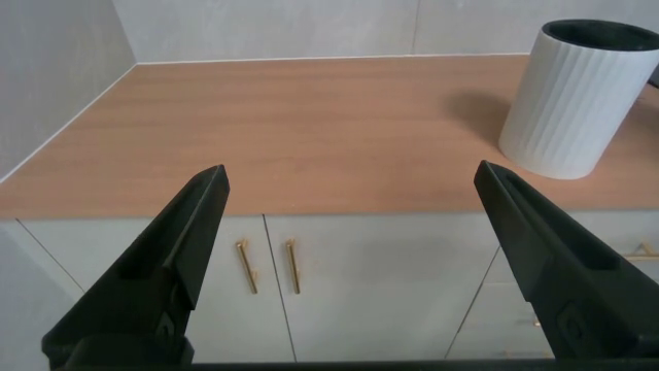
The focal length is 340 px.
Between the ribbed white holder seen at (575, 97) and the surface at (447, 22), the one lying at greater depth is the surface at (447, 22).
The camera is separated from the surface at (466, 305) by 29 in.
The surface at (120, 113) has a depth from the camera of 29 in.
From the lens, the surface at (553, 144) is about 19 in away.
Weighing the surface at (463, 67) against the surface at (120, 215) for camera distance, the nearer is the surface at (120, 215).
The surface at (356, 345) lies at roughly 35 in from the camera.
